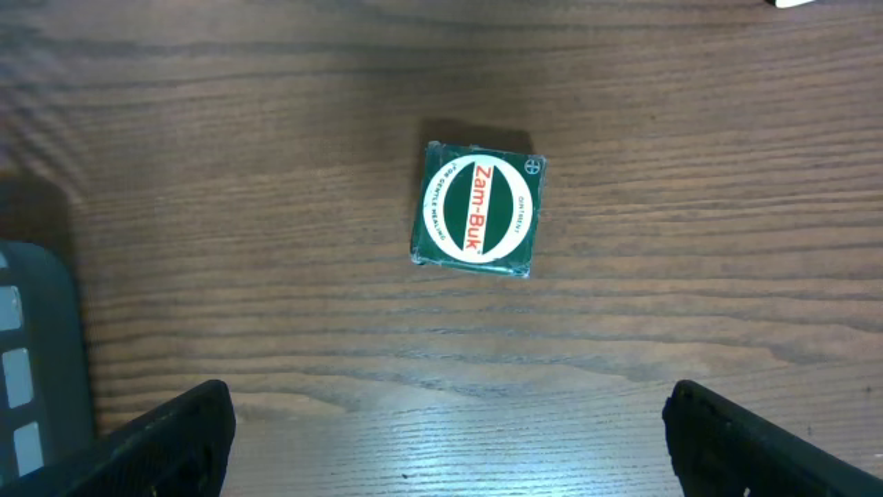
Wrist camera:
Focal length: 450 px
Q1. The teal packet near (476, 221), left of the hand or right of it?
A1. Right.

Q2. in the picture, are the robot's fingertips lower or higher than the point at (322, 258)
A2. Lower.

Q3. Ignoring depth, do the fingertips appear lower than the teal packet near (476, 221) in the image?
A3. Yes.

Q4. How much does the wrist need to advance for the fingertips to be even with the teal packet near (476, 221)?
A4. About 14.2 cm.

